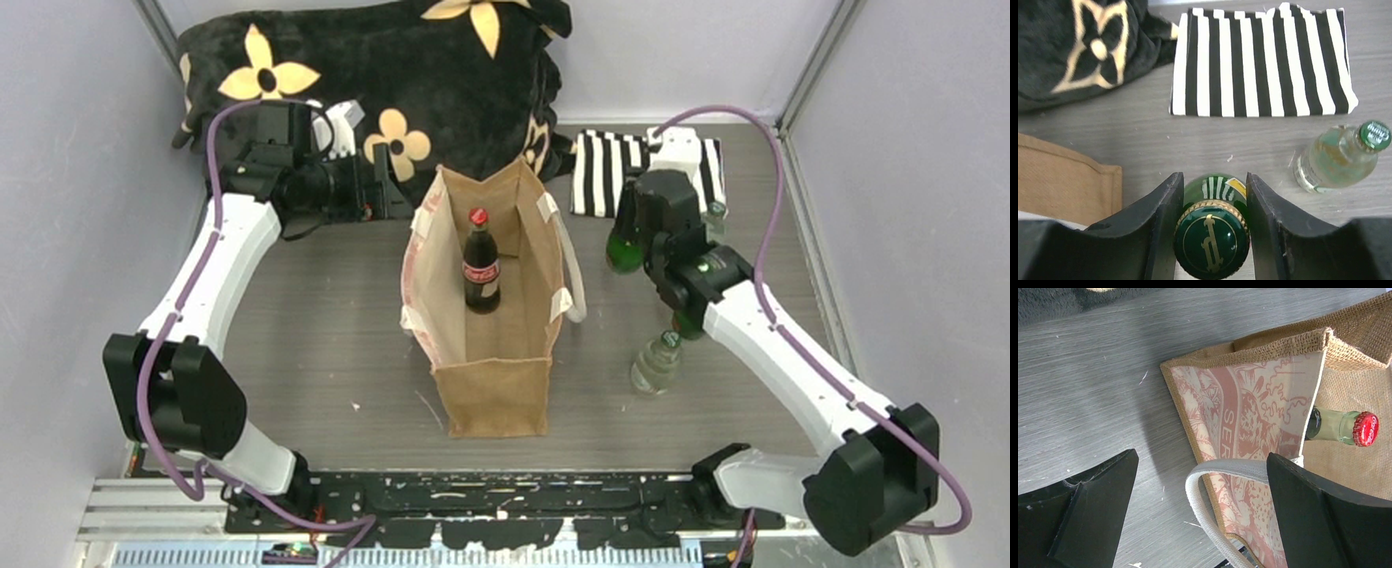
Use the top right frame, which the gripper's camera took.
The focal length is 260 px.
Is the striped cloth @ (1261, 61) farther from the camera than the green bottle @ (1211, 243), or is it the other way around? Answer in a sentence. Seen from the camera, of the striped cloth @ (1261, 61) and the green bottle @ (1211, 243) the further one is the striped cloth.
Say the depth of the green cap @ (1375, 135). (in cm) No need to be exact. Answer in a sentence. The z-distance from the camera to the green cap @ (1375, 135) is 21 cm.
